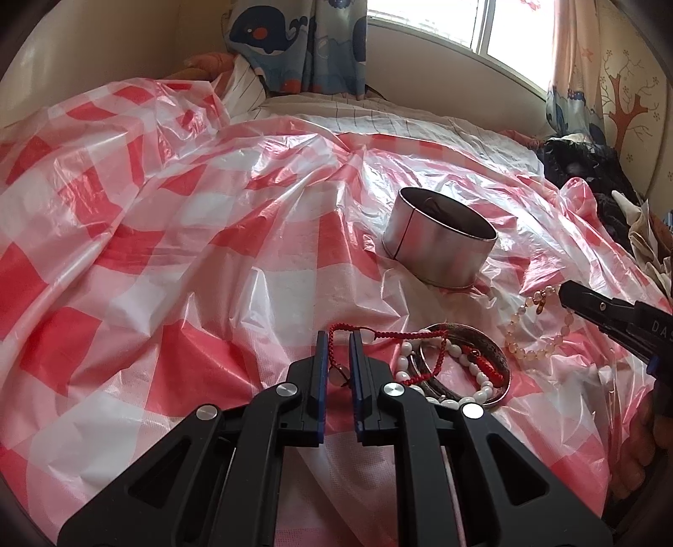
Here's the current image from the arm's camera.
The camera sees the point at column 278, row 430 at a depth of 6.6 centimetres.
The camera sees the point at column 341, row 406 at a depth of 10.8 centimetres.
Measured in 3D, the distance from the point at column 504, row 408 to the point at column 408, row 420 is 9.9 centimetres.
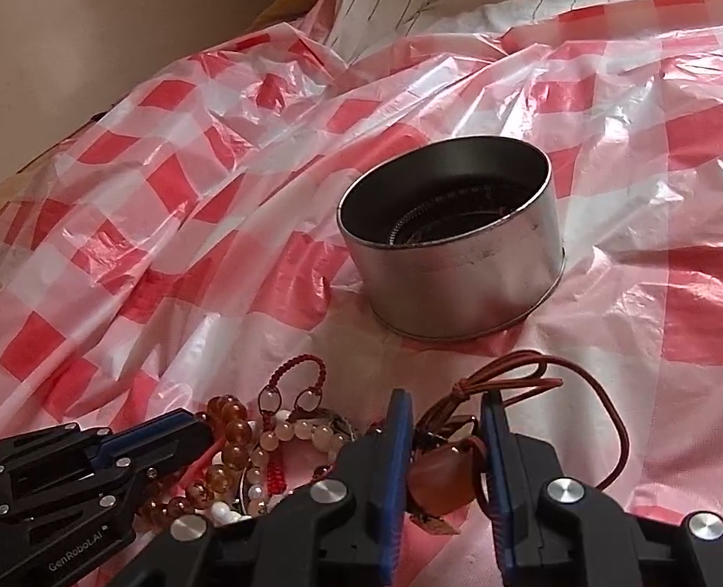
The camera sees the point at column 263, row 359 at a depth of 22.7 centimetres.
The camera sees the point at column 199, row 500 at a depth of 17.2 centimetres.
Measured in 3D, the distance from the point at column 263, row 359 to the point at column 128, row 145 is 34.9 centimetres.
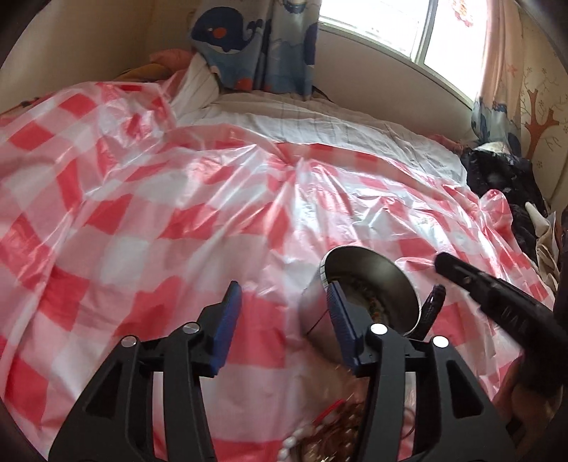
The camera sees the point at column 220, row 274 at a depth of 16.6 centimetres.
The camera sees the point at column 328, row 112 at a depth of 76.5 centimetres.
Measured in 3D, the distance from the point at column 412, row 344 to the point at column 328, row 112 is 87.7 centimetres.
